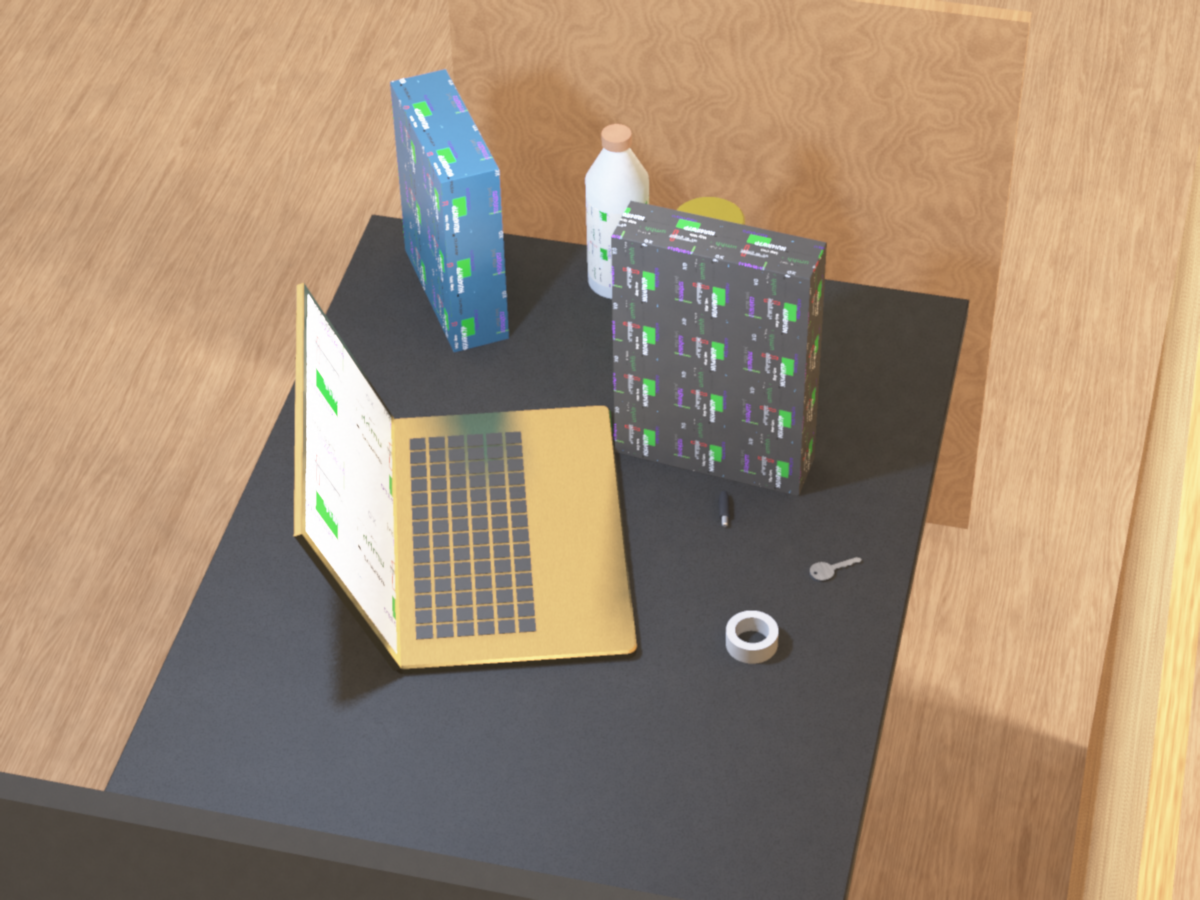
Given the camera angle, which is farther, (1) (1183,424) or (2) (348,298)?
(2) (348,298)

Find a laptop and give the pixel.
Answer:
(458, 521)

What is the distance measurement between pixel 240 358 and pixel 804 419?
4.793 feet

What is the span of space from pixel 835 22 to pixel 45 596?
4.240 ft

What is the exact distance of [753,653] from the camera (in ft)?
7.777

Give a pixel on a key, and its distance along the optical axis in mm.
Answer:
(828,570), 2455 mm

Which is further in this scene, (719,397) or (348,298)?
(348,298)

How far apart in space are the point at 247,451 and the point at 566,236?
2.019 feet

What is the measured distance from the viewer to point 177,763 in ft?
7.579

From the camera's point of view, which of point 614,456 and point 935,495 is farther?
point 935,495

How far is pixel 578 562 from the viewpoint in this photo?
8.060ft

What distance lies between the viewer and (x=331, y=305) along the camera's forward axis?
2738 millimetres

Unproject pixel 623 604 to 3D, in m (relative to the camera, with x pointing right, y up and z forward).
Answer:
(0.022, -0.144, 2.418)

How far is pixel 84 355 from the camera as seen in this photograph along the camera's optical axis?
12.289 ft

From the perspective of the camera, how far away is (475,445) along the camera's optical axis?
8.426 feet

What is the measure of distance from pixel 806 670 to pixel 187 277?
68.98 inches

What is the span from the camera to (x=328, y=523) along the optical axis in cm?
230.6

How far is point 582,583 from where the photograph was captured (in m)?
2.438

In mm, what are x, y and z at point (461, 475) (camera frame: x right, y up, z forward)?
(-135, -25, 2541)
